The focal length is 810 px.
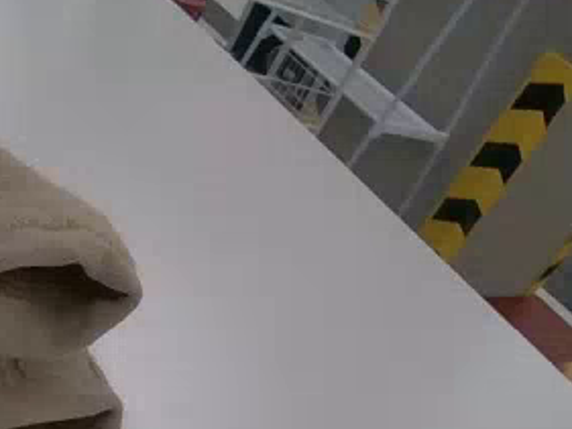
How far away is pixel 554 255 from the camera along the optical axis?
9.465 feet

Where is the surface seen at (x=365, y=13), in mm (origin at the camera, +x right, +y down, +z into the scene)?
(240, -623, 2605)

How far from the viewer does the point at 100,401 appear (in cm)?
24.7

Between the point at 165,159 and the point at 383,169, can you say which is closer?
the point at 165,159

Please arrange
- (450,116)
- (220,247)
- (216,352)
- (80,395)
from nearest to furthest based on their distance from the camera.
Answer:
1. (80,395)
2. (216,352)
3. (220,247)
4. (450,116)

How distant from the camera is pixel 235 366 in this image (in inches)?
13.14

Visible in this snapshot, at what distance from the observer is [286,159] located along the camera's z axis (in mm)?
565

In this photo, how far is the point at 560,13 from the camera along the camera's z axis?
7.165 feet

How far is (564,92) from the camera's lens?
2.209 m

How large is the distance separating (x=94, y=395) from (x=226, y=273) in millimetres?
155

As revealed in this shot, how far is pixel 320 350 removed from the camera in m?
0.377

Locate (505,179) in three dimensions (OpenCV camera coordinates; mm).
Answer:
(605, -91, 2323)

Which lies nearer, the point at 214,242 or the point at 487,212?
the point at 214,242

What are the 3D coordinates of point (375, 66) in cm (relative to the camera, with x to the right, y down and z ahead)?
(27.0, -45.5, 257.9)

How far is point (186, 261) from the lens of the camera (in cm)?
38.8

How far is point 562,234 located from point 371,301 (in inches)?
99.42

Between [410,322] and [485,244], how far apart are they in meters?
2.169

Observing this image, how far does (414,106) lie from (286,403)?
7.082 ft

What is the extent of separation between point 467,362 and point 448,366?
0.065 ft

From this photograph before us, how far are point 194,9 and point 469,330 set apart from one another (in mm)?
1454

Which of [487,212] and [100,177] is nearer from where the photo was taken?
[100,177]

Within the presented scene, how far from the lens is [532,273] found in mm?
2892

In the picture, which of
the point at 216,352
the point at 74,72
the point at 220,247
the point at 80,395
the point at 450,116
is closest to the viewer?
the point at 80,395
